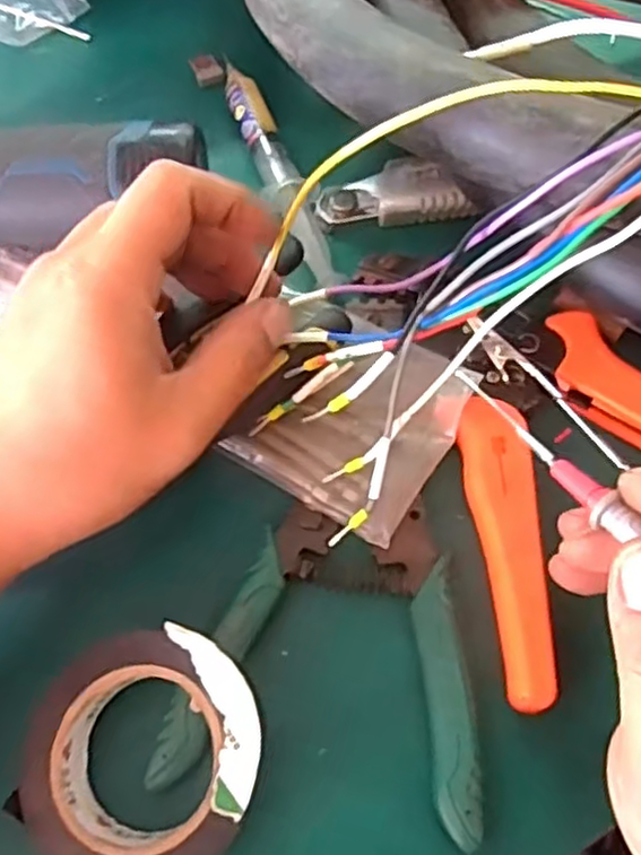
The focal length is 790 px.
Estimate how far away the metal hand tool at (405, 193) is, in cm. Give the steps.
Edges: (314, 209), (464, 193)
True size parallel to the image plane ~ 6.8 cm
Size in pixels = sqrt((464 - 314)**2 + (209 - 193)**2) = 151 px
Distance = focal length * true size / size in pixels = 790 * 6.8 / 151 = 35.6 cm
